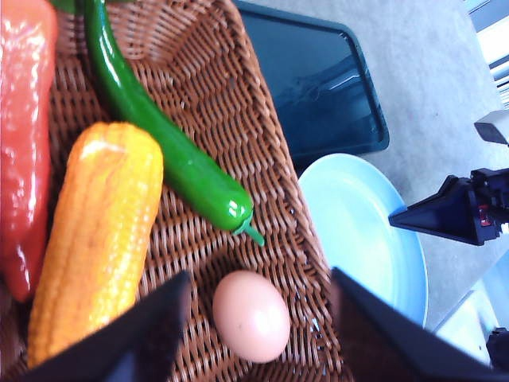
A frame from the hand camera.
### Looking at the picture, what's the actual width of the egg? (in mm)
44

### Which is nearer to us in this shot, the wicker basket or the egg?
egg

